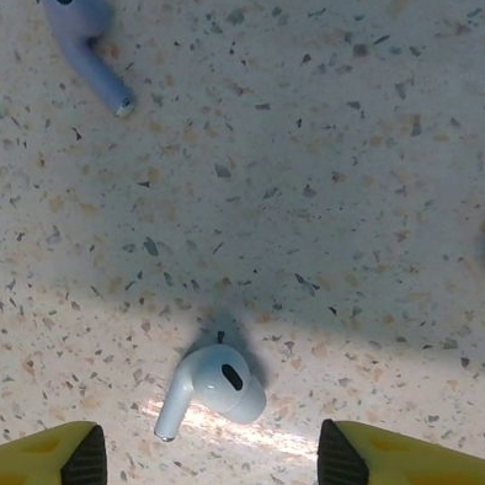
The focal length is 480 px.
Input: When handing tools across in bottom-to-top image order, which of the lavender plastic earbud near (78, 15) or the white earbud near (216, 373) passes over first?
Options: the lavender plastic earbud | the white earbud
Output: the white earbud
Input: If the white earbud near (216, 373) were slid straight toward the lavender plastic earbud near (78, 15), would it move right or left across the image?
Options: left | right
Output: left
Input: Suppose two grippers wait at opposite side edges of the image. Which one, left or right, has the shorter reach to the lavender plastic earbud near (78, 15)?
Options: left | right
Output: left
